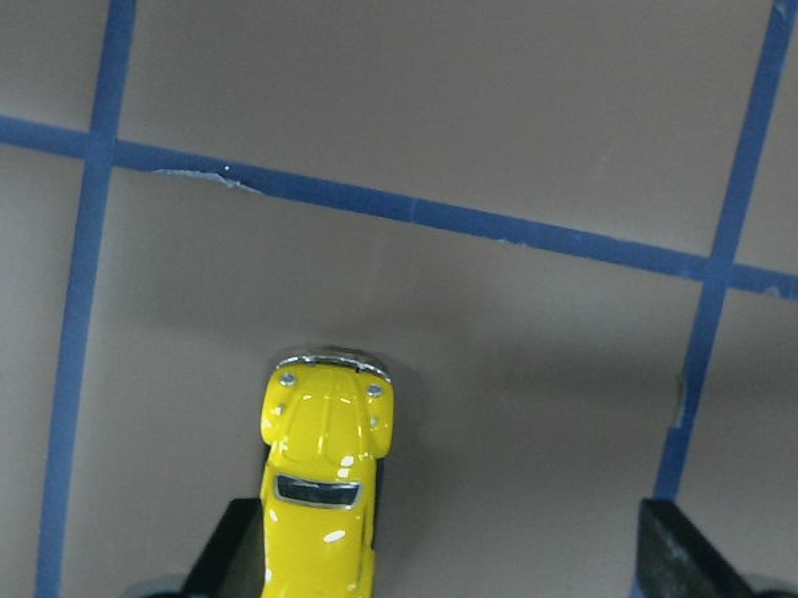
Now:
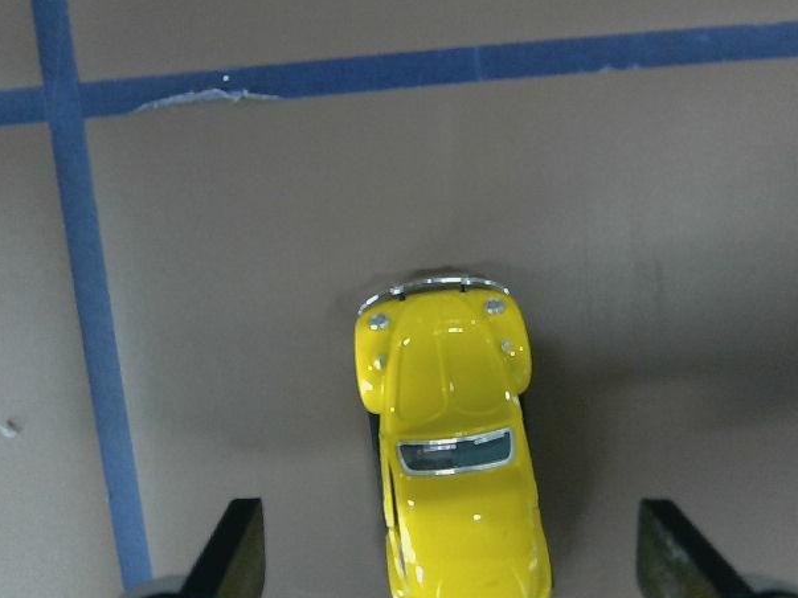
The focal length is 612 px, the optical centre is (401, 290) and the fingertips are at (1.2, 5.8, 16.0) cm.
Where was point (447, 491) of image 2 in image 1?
[302, 518]
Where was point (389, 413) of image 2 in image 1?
[277, 448]
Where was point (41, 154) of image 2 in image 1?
[73, 182]
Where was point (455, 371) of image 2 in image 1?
[333, 430]
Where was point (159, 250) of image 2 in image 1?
[140, 278]
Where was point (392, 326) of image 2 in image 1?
[296, 385]
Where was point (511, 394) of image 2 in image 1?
[370, 458]
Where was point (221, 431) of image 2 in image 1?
[149, 427]
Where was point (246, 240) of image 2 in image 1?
[209, 289]
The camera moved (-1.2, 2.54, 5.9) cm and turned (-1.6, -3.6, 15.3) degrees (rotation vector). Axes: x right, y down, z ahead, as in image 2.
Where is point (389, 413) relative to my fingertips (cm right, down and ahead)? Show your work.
Same point in image 1: (277, 448)
Lens distortion: small
Corrected for the turn = (277, 448) rotated by (1.6, 3.6, -15.3) degrees = (360, 450)
Shift in y = 450 - 413 = 37 px
Pixels from centre = 450 - 290 = 160 px
Depth = (focal length * move down - pixels from centre * move ahead) / shift = (612 * 2.54 - 160 * 5.9) / 37 = (1554.48 - 944) / 37 = 610.48 / 37 = 16.5 cm
Right of the camera = (x - centre x) * depth / focal length = (389 - 401) * 16.5 / 612 = -0.3 cm
Down from the camera = (y - centre y) * depth / focal length = (413 - 290) * 16.5 / 612 = 3.3 cm
From the fingertips = (right, down, depth) - fingertips = (-0.3, 3.3, 16.5) - (1.2, 5.8, 16.0) = (-1.5, -2.5, 0.5) cm
Is that point where the fingertips would close? no
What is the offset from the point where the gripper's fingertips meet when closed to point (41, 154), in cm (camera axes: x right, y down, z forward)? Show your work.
Same point in image 1: (73, 182)
Lens distortion: small
Corrected for the turn = (73, 182) rotated by (1.6, 3.6, -15.3) degrees = (101, 251)
Shift in y = 251 - 154 = 97 px
Pixels from centre = 251 - 290 = -39 px
Depth = (focal length * move down - pixels from centre * move ahead) / shift = (612 * 2.54 - (-39) * 5.9) / 97 = (1554.48 - (-230.1)) / 97 = 1784.58 / 97 = 18.4 cm
Right of the camera = (x - centre x) * depth / focal length = (41 - 401) * 18.4 / 612 = -10.8 cm
Down from the camera = (y - centre y) * depth / focal length = (154 - 290) * 18.4 / 612 = -4.1 cm
From the fingertips = (right, down, depth) - fingertips = (-10.8, -4.1, 18.4) - (1.2, 5.8, 16.0) = (-12.0, -9.9, 2.4) cm
Is that point where the fingertips would close? no
